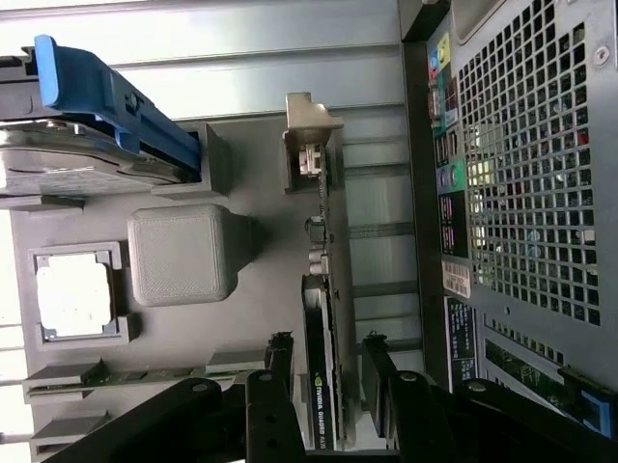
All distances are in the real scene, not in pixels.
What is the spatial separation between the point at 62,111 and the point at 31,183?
102 mm

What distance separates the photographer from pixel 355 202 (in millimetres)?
253

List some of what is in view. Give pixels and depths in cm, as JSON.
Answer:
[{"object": "gpu", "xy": [323, 387], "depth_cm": 17.8}]

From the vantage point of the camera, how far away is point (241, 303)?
0.812ft

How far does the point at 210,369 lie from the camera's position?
227 mm

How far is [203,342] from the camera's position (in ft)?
0.812

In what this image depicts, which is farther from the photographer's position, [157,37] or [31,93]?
[157,37]

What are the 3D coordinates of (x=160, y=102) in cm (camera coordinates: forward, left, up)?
(24.9, 9.7, 8.8)

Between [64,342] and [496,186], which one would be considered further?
[64,342]

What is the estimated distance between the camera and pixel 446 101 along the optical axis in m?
0.214

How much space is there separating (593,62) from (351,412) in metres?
0.211

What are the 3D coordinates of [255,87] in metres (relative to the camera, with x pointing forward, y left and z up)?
(0.249, 0.035, 0.098)

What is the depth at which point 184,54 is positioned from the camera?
24.8 centimetres

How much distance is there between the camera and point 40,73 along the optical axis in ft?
0.286

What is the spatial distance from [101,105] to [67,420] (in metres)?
0.235

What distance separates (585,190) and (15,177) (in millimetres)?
207

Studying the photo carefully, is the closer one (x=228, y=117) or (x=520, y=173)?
(x=520, y=173)

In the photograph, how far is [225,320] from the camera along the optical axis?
0.812 ft
